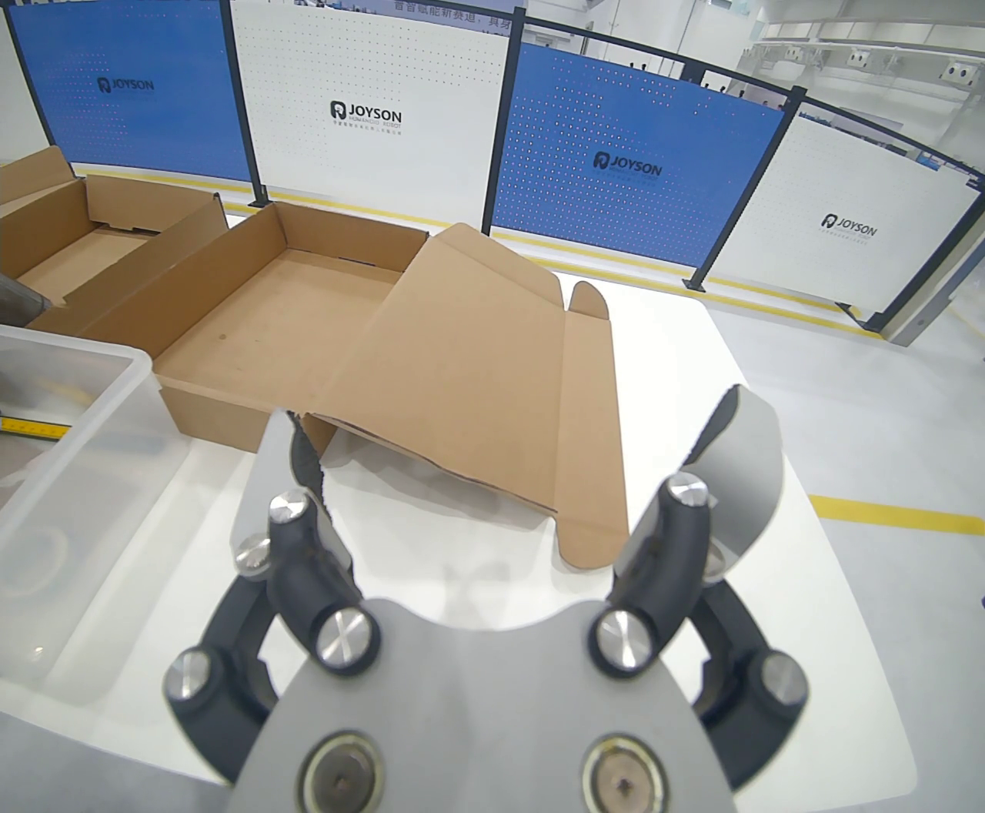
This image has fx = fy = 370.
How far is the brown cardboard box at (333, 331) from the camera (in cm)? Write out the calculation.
Real size ≈ 48.1 cm
Edge pixels: (161, 273), (619, 429)
Apparent size = sqrt((619 - 161)^2 + (429 - 273)^2) = 484 px
Distance from the camera = focal length * real size / apparent size = 370 * 48.1 / 484 = 36.8 cm
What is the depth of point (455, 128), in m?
2.024
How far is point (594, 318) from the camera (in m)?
0.509
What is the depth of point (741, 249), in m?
2.311
